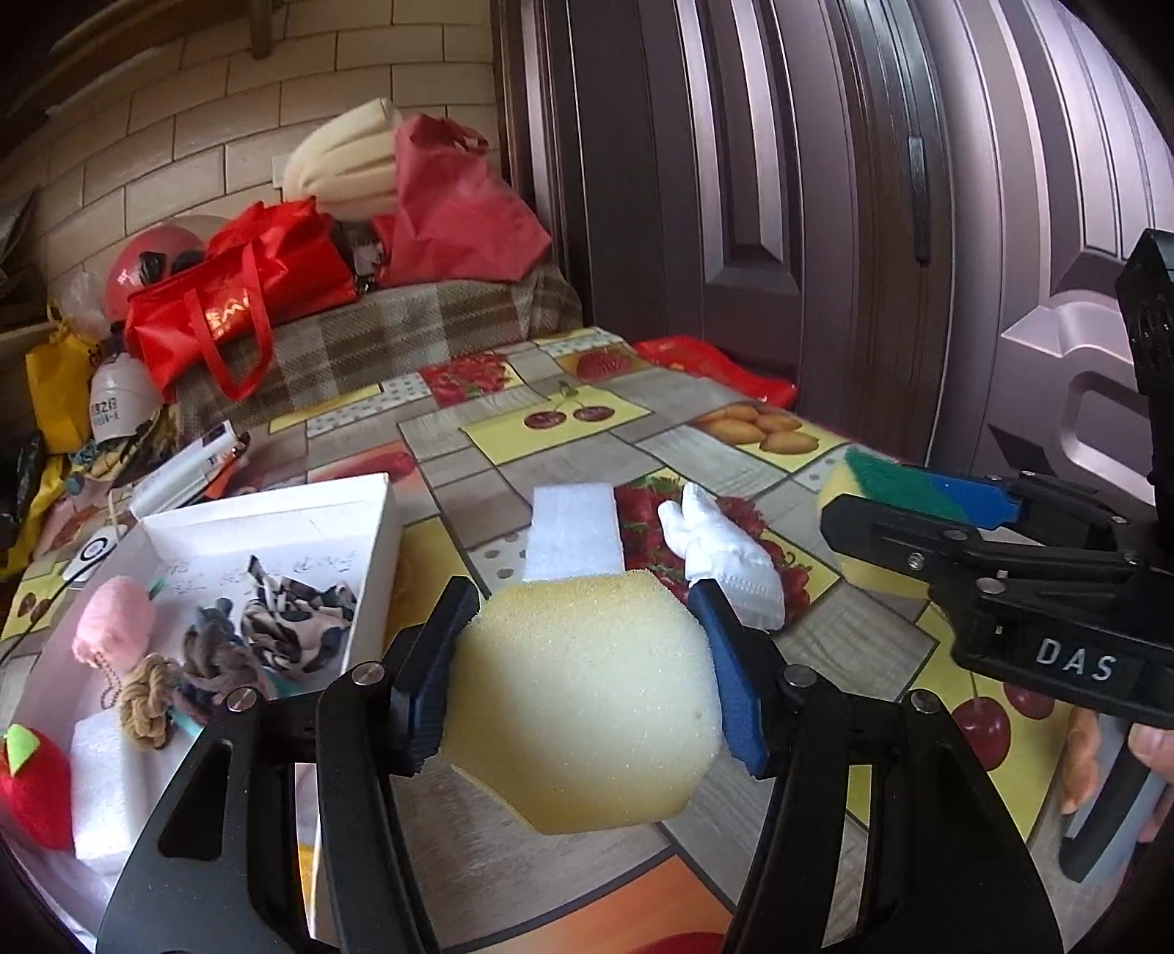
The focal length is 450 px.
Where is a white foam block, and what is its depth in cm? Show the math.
Pixel: (577, 525)
Edges: (528, 534), (617, 527)
Apparent size = √((617 - 528)² + (534 - 527)²) = 89 px
Actual size ≈ 4.8 cm
Distance from the camera = focal length · actual size / apparent size = 450 · 4.8 / 89 = 24.3 cm
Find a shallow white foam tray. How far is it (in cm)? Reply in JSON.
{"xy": [320, 534], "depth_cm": 27.0}
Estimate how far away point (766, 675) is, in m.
0.077
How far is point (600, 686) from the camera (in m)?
0.087
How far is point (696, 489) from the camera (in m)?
0.237
